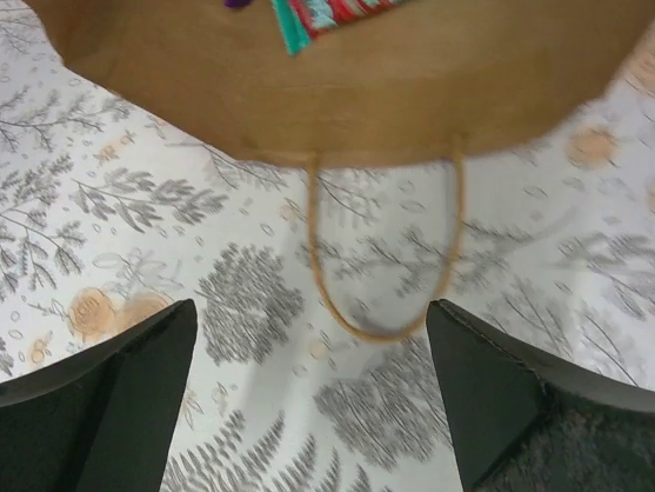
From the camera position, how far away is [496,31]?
9.18 inches

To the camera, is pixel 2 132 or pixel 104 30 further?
pixel 2 132

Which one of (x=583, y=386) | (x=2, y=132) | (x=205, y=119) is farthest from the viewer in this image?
(x=2, y=132)

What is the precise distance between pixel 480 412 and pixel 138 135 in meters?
0.257

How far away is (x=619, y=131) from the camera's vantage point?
0.211m

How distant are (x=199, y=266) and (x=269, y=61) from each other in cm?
12.5

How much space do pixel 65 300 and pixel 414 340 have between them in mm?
205

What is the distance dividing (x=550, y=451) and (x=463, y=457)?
0.048m

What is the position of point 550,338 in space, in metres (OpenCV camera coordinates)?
(0.095, 0.040, 0.198)

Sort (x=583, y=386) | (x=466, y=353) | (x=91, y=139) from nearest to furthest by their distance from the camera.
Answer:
(x=583, y=386)
(x=466, y=353)
(x=91, y=139)

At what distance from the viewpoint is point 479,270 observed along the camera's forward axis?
0.213 m

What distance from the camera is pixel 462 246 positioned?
0.712 ft

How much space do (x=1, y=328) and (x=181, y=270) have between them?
12.9cm

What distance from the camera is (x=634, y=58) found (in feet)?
0.713

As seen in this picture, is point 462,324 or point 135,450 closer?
point 135,450

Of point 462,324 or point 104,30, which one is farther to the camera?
point 104,30

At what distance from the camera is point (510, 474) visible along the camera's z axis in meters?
0.089

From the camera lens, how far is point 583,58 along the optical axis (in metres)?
0.214

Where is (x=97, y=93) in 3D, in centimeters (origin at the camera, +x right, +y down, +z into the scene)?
(-15.3, -10.1, 30.1)

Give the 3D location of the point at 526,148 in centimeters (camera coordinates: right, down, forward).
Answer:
(9.4, -4.6, 22.0)

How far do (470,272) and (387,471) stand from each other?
0.097 m

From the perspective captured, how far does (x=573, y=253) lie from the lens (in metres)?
0.204

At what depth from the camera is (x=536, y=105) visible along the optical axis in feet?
0.708
